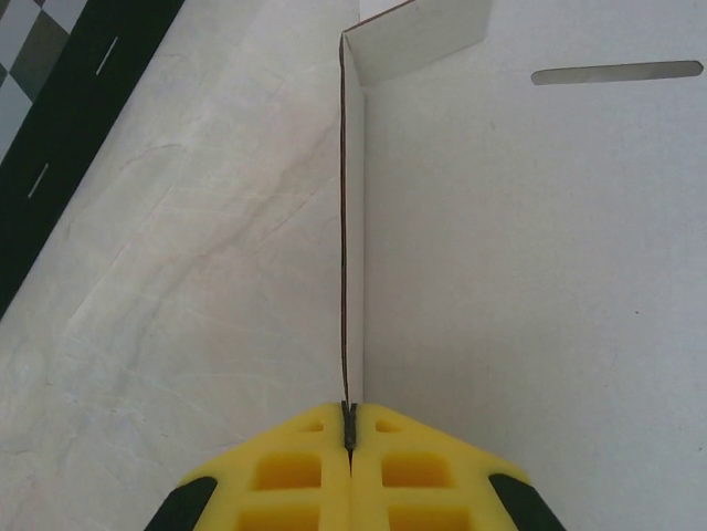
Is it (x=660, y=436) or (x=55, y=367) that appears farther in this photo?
(x=55, y=367)

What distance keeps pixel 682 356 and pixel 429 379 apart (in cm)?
7.0

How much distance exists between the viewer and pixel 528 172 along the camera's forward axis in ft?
0.46

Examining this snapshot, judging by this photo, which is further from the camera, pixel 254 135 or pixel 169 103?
pixel 169 103

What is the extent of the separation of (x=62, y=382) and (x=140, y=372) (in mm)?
65

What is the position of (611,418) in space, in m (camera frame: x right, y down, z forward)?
(0.073, 0.042, 0.119)

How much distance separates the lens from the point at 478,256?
14.1 cm

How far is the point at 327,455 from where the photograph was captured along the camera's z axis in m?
0.07

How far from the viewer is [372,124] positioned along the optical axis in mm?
166

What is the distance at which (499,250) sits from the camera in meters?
0.14

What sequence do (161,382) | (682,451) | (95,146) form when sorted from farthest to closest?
(95,146)
(161,382)
(682,451)

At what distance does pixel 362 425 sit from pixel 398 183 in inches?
3.97

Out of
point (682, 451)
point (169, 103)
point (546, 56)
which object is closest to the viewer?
point (682, 451)

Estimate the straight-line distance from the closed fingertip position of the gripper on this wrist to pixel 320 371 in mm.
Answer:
72

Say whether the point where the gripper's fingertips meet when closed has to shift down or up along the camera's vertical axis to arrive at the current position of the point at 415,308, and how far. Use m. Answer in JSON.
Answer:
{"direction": "up", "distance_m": 0.021}

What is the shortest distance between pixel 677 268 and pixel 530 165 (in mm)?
50

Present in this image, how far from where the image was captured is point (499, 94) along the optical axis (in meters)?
0.15

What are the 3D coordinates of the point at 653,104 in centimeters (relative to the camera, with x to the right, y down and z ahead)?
(9.0, -4.8, 12.6)

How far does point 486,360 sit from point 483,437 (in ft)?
0.08

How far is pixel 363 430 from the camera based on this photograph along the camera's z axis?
0.08 meters

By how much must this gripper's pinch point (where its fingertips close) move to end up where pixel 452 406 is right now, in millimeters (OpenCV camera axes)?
(33, 9, 45)

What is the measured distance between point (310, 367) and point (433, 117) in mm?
103

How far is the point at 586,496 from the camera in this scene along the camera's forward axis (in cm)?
11.8

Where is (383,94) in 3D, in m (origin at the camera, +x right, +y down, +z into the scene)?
(0.014, -0.066, 0.167)

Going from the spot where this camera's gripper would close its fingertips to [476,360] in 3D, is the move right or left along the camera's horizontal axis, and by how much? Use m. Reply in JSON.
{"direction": "right", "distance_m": 0.040}

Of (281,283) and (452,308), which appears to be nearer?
(452,308)

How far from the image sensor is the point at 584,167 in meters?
0.13
